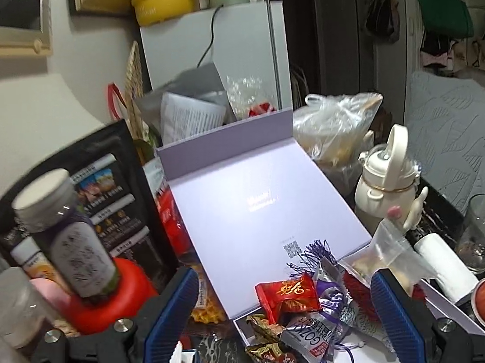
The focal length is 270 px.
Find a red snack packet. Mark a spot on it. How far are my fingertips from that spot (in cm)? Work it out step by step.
Where the fingertips would meet: at (281, 267), depth ≈ 13.1 cm
Red snack packet: at (294, 295), depth ≈ 27.4 cm
Ahead = object depth - fingertip depth = 27.4 - 13.1 = 14.3 cm
Right of the fingertips ≈ 1.4 cm
Down from the fingertips ≈ 7.0 cm
Distance = sqrt(ahead^2 + right^2 + down^2) = sqrt(14.3^2 + 1.4^2 + 7.0^2) = 16.0 cm
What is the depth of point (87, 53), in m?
0.485
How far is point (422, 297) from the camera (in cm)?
24.6
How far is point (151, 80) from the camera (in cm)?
80.1
